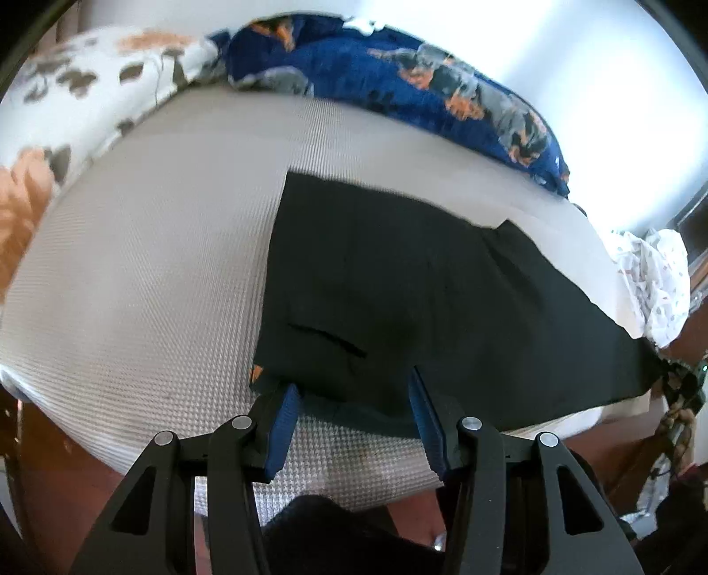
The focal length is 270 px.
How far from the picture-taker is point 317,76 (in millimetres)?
317

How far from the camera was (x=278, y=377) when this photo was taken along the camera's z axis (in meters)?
0.125

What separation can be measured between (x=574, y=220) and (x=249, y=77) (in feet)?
2.651

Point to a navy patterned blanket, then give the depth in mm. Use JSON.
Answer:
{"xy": [398, 75], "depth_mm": 334}

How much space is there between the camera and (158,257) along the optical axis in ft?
0.518

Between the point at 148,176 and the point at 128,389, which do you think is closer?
the point at 128,389

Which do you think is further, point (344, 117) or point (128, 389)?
point (344, 117)

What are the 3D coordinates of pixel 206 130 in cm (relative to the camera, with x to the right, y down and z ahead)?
(-17.7, -20.3, 24.3)

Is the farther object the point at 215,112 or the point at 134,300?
the point at 215,112

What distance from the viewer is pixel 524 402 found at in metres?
0.180

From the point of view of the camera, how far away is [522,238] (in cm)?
28.5

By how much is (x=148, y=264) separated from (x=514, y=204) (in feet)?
1.651

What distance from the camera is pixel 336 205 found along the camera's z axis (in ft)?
0.586

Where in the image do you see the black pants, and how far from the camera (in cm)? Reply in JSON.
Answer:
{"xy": [398, 283], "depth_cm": 17.2}

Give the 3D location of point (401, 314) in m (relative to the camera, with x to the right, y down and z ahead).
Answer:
(0.029, 0.009, 0.165)

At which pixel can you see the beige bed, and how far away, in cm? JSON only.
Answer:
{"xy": [132, 274], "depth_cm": 14.5}

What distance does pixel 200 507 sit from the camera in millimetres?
90

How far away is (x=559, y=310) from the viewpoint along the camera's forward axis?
10.18 inches

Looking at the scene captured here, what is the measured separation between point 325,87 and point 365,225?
33.5 cm

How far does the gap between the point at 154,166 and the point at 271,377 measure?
0.246m
